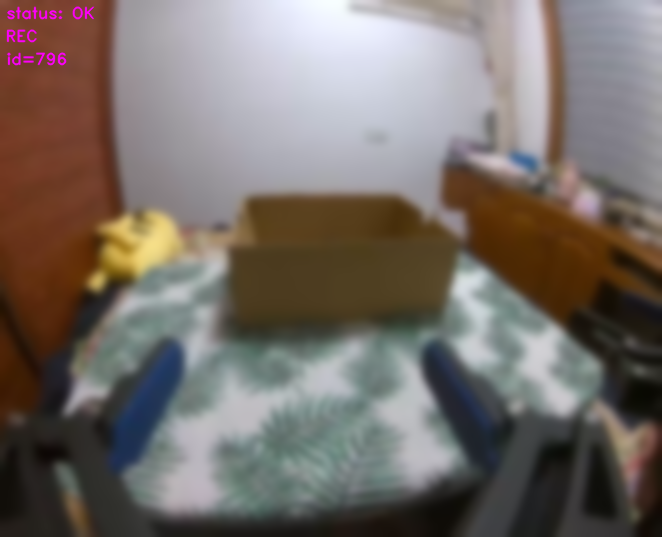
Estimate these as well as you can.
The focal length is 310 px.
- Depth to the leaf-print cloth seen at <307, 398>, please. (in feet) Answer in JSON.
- {"value_ft": 1.0}
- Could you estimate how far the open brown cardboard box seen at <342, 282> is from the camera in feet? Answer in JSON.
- {"value_ft": 1.3}
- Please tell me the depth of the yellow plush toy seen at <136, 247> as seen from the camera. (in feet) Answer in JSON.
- {"value_ft": 2.9}
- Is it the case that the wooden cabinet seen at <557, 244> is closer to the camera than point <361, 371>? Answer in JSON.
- {"value": false}
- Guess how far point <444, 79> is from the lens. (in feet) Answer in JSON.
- {"value_ft": 6.4}
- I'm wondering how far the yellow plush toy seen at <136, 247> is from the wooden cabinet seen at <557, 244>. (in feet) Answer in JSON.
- {"value_ft": 6.0}
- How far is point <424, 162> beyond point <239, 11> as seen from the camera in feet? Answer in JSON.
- {"value_ft": 2.6}
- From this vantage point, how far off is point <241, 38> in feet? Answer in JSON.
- {"value_ft": 5.2}
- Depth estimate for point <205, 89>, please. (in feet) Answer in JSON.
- {"value_ft": 5.6}
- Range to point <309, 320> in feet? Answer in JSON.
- {"value_ft": 1.3}
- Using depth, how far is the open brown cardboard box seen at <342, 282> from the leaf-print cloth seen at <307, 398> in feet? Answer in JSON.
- {"value_ft": 0.5}
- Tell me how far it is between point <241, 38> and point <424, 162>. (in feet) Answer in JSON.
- {"value_ft": 5.4}
